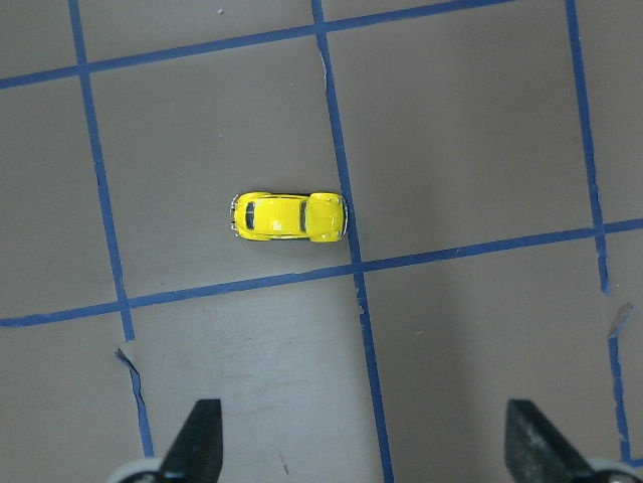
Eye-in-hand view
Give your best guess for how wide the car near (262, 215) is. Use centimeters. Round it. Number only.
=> 4
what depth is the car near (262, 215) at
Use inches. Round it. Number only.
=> 17
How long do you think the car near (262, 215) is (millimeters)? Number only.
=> 111
